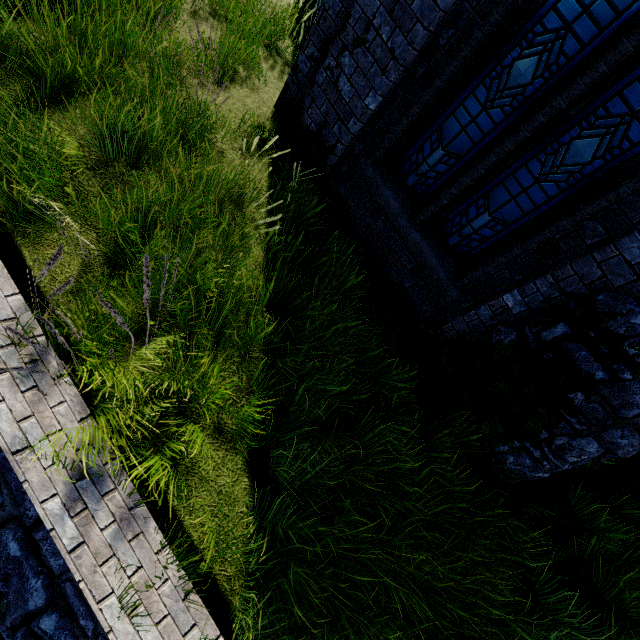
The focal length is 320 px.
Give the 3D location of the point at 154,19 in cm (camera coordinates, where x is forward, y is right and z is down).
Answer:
(443, -229, -416)

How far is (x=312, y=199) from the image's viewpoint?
15.8 feet

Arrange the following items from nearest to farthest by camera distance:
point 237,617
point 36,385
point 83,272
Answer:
1. point 36,385
2. point 237,617
3. point 83,272

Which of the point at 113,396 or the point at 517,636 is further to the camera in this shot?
the point at 517,636

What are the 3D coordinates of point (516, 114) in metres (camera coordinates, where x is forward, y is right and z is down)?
(3.40, 2.09, -2.19)

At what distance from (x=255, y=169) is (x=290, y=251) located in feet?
4.42

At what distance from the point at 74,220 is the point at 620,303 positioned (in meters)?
5.30

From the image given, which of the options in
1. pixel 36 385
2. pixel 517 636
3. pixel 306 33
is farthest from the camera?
pixel 306 33

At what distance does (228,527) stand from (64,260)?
2.78 meters

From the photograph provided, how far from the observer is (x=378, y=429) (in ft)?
11.5

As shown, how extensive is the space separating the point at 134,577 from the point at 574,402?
4312 mm

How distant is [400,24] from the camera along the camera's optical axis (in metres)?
3.50

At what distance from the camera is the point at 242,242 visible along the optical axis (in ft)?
11.4

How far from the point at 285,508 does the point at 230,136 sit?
4.65 m

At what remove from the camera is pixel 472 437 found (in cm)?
411

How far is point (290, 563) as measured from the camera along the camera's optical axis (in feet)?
8.52

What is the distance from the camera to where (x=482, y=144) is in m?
3.70

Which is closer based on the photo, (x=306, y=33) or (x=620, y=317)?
(x=620, y=317)

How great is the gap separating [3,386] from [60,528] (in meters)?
1.05

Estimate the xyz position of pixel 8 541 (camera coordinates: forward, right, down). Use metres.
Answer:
(2.70, -2.63, 1.87)

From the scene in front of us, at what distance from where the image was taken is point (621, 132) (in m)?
2.97

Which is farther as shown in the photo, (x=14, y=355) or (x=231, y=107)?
(x=231, y=107)

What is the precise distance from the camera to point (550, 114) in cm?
308
